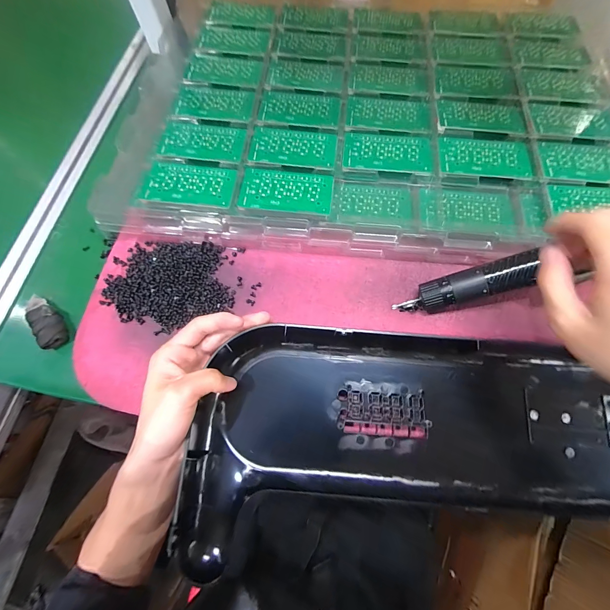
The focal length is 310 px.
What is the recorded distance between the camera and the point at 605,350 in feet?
0.635

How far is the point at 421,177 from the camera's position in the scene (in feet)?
1.230

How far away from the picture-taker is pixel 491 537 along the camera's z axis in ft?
1.785

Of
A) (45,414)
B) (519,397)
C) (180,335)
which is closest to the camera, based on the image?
(180,335)

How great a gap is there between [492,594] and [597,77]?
2.568 feet

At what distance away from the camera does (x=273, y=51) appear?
0.460m

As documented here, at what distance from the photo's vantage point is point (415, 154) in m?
0.384

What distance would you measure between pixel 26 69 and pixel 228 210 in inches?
46.81

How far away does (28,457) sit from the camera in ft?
2.991

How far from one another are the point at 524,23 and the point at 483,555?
2.843ft

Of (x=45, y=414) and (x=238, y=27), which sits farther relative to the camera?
(x=45, y=414)

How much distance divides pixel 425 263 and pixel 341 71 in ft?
1.007

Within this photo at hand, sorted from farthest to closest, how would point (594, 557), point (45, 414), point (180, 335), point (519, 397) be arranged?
point (45, 414) > point (594, 557) > point (519, 397) > point (180, 335)

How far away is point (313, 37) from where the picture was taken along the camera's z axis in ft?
1.553

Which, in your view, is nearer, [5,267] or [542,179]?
[542,179]

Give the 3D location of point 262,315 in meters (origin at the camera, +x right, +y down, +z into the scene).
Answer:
(-0.039, 0.010, 0.288)

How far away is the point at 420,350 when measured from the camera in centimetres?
31.2

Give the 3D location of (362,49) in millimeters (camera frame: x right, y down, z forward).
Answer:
(85, -376, 459)

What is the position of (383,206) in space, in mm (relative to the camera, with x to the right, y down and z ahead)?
(94, -118, 374)

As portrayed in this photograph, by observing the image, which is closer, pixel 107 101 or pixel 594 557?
pixel 594 557

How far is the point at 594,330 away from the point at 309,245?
0.273 m

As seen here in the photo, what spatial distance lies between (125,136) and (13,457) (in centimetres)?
100.3

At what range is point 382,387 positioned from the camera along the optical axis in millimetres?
305
